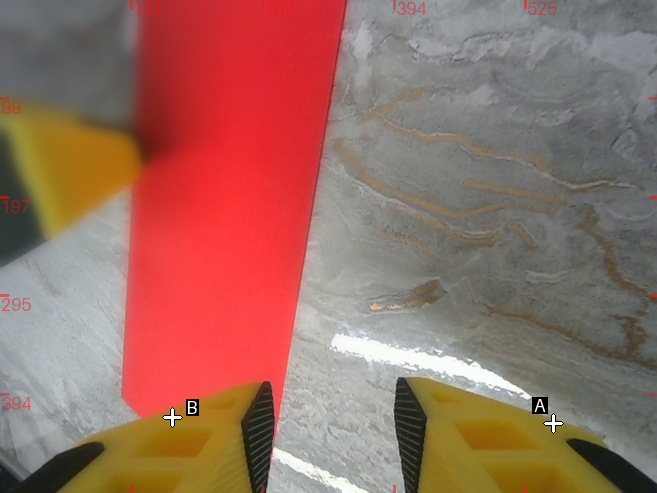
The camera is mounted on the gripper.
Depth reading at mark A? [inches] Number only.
3
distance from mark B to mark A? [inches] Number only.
3
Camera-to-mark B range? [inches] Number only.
3
